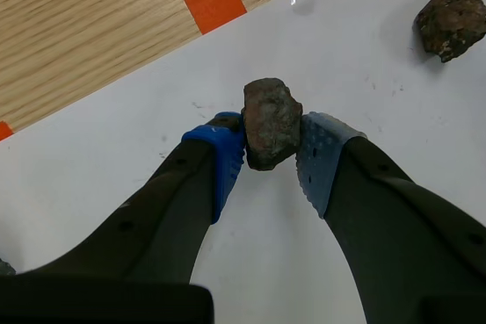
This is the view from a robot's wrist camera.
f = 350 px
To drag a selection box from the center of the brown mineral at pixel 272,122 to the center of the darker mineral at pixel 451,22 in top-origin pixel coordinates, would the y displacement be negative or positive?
negative
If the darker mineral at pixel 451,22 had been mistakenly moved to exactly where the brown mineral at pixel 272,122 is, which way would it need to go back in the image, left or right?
right
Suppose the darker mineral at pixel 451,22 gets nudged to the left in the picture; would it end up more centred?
yes
